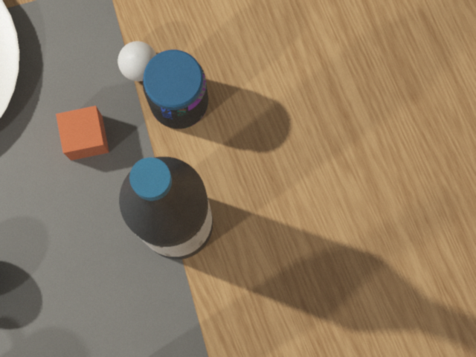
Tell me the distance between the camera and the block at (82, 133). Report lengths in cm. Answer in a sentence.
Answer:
That's 92.5 cm.
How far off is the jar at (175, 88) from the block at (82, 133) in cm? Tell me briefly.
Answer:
Straight line: 11.8 cm.
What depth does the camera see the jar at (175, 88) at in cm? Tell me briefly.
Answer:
88.0 cm, roughly.
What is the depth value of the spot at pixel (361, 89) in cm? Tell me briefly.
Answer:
97.7 cm from the camera.
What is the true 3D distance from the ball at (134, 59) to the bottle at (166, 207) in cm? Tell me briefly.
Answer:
Looks like 27.4 cm.
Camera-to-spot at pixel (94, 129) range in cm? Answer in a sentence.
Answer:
The camera is 92.6 cm from the spot at pixel (94, 129).
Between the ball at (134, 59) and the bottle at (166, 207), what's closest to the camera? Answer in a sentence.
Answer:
The nearer one is the bottle.
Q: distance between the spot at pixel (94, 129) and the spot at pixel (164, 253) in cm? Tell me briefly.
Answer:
Roughly 15.4 cm.
